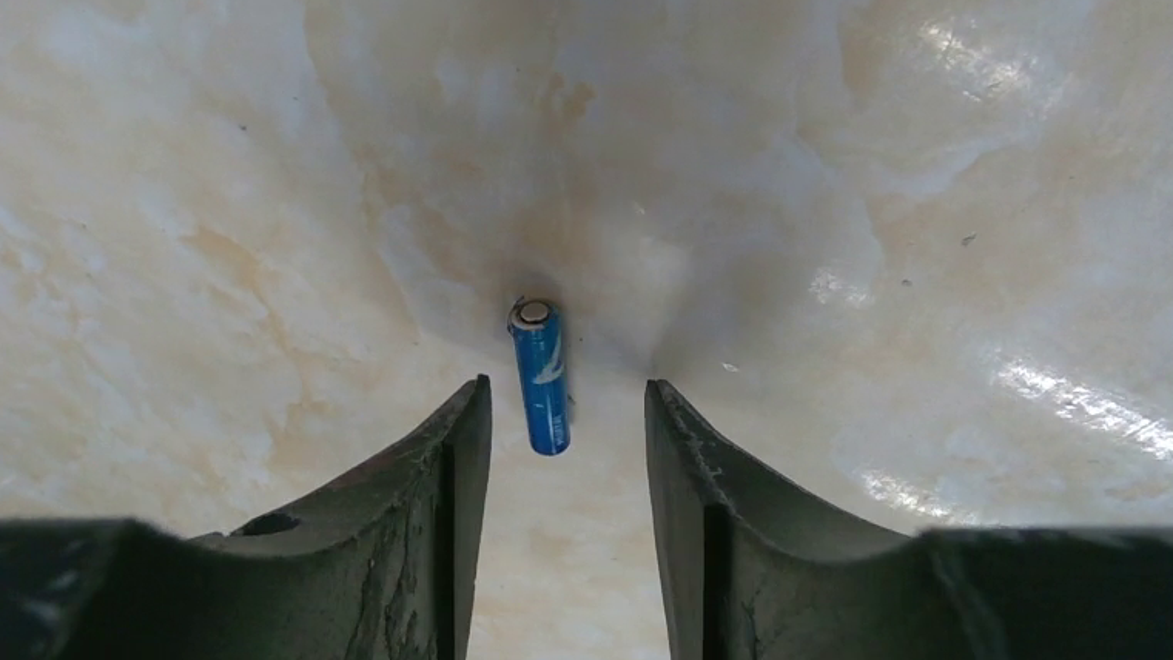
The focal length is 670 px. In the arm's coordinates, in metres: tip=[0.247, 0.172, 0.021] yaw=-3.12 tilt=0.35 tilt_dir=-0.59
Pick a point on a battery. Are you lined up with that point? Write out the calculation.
Battery: at (534, 316)
Spot straight below the gripper: (573, 379)
Error right in the picture ≈ -0.009 m
Error up in the picture ≈ 0.018 m
Picture right, in the arm's axes = (cos(yaw), sin(yaw)) = (cos(-3.12), sin(-3.12)) = (-1.000, -0.022)
Picture up, in the arm's axes = (-sin(yaw), cos(yaw)) = (0.022, -1.000)
Move = error right × picture right + error up × picture up = -0.009 × (-1.000, -0.022) + 0.018 × (0.022, -1.000) = (0.009, -0.018) m
Goal = tip + move = (0.247, 0.172) + (0.009, -0.018) = (0.256, 0.154) m
Length of the move = √(0.009² + (-0.018)²) = 0.02012 m
Lined up (within 0.02 m)? 0.02012 ≥ 0.02, so no
